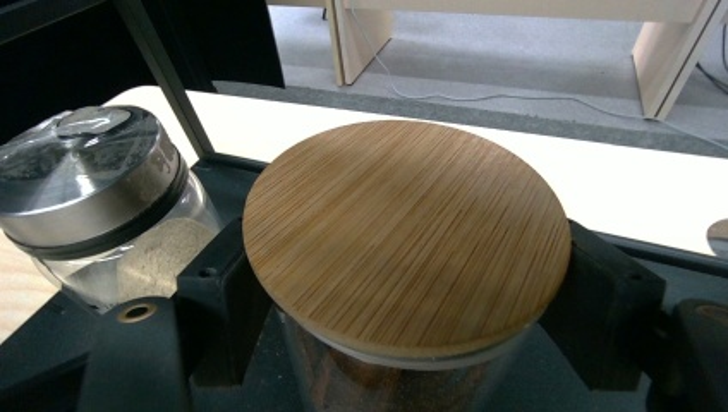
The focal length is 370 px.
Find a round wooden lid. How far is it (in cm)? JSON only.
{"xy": [407, 239], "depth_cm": 6.2}
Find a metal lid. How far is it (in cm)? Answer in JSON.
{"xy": [90, 167], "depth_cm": 10.9}
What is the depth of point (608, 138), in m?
1.309
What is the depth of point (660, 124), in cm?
133.5
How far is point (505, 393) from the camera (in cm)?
15.5
